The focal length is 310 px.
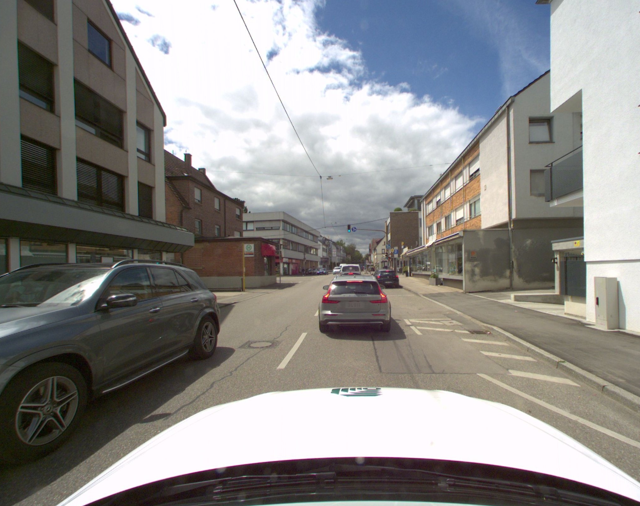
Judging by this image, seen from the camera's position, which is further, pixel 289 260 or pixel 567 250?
pixel 289 260

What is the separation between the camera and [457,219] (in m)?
25.6

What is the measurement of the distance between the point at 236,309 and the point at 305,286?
43.8ft

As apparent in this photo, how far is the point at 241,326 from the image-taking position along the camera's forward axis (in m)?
9.20

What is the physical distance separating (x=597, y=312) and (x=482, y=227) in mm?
14019

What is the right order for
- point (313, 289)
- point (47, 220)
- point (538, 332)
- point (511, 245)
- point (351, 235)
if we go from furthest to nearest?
point (351, 235), point (313, 289), point (511, 245), point (47, 220), point (538, 332)

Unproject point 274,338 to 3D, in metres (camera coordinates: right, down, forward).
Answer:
(-1.05, 2.04, 7.46)

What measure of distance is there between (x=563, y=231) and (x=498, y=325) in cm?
1209

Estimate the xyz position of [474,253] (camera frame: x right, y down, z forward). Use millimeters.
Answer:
(8457, -12, 15907)

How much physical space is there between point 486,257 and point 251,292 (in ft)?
51.2

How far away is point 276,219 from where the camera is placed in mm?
61013

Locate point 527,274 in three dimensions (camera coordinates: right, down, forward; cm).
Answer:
(1129, 114, 1548)

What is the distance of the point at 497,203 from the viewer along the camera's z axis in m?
17.5

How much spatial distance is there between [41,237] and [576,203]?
17.1 meters

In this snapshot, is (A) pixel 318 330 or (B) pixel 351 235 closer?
(A) pixel 318 330

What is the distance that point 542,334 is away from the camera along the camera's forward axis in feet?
20.2

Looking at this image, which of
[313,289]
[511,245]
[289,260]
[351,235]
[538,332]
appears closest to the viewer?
[538,332]

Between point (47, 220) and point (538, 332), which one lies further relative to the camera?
point (47, 220)

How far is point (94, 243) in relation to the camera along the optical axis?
42.5 ft

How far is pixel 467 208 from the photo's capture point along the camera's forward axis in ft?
75.3

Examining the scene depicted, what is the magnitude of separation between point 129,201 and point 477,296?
17352mm

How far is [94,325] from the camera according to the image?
3454mm

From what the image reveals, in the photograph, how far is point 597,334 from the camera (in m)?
5.89
